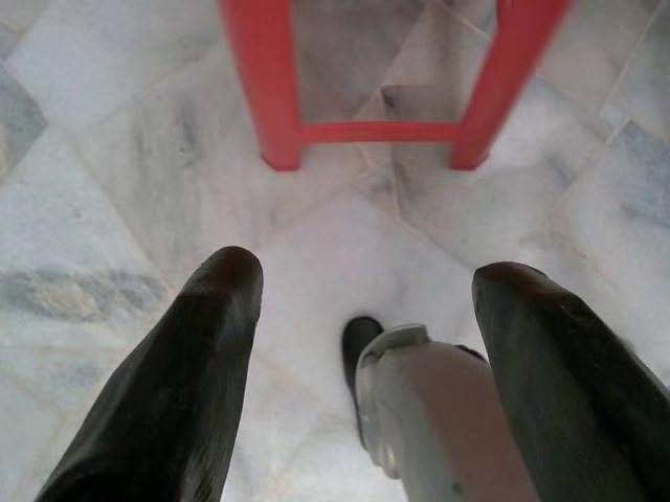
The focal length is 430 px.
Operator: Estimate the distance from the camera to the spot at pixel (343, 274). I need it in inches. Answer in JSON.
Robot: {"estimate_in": 25.2}
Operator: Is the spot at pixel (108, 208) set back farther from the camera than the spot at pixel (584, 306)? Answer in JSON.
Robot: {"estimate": true}
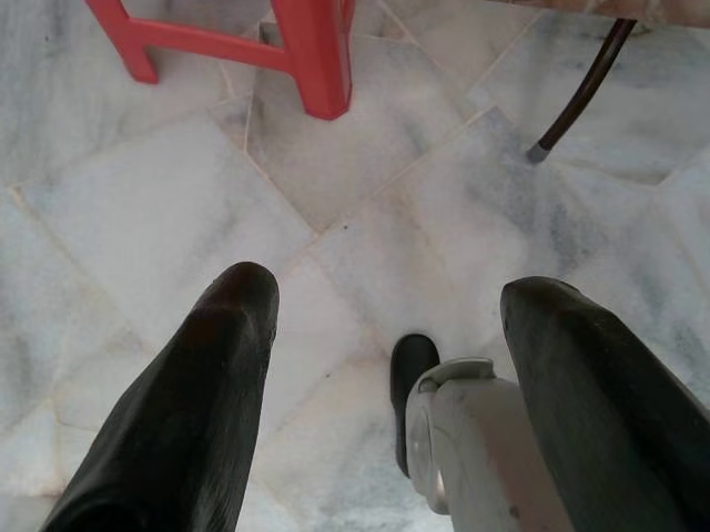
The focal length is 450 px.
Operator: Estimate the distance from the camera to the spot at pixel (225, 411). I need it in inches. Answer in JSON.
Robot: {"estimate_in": 2.5}
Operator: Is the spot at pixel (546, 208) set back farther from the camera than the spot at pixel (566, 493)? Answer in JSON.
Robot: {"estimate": true}
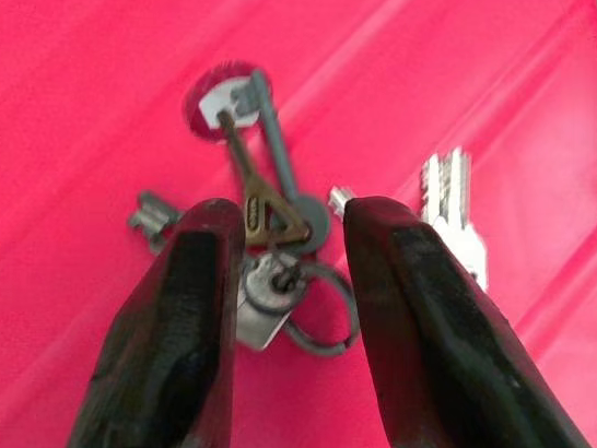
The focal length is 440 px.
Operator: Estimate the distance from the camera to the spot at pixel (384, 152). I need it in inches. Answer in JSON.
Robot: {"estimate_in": 5.2}
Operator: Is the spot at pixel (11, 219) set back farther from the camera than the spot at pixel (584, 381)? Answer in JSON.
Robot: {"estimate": true}
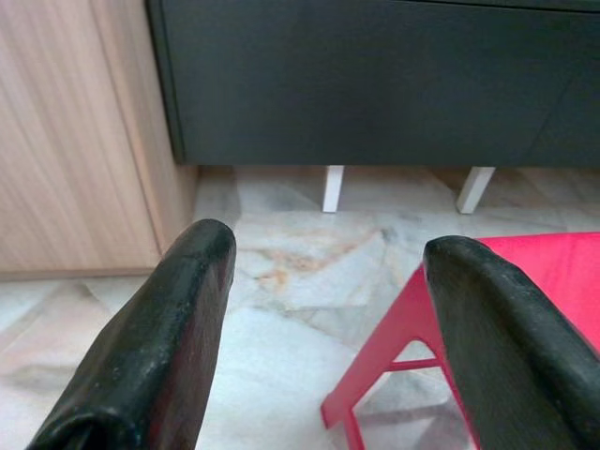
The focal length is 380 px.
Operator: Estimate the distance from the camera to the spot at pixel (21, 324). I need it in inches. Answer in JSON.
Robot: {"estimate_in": 29.7}
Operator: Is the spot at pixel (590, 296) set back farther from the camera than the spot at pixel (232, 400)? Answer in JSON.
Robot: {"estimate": false}
